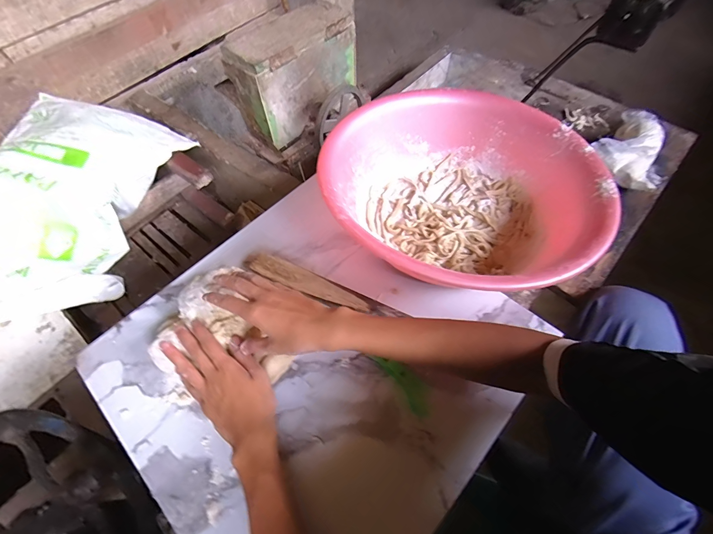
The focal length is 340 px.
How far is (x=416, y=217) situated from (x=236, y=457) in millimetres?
428

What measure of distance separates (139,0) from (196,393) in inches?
57.50

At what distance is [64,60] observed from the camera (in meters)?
1.102

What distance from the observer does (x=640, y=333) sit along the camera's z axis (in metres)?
0.461

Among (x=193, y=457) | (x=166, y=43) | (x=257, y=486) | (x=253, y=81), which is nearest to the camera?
(x=257, y=486)

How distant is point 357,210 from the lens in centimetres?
56.0

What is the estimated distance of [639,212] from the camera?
59.7 centimetres

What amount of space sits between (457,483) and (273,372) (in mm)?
259

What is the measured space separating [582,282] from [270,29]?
903 millimetres

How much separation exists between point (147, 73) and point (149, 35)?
12.9 cm

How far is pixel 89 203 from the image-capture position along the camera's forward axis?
0.768 m

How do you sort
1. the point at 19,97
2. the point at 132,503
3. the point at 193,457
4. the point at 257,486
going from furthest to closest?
the point at 19,97
the point at 132,503
the point at 193,457
the point at 257,486

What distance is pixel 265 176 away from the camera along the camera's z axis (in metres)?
0.977

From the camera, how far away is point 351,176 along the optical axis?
0.568 meters

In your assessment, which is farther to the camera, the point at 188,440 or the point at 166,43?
the point at 166,43

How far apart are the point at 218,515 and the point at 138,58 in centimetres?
153.0

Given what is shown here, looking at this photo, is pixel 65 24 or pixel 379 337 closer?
pixel 379 337

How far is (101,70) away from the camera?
1.190 metres

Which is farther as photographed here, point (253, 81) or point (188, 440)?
point (253, 81)

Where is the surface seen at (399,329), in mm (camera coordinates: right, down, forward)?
(47, 68, 367)

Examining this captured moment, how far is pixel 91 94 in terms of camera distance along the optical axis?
3.932 feet

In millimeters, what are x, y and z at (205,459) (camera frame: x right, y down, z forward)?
(-183, 233, 407)

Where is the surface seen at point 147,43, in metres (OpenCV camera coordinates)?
(-0.786, -0.841, 1.267)
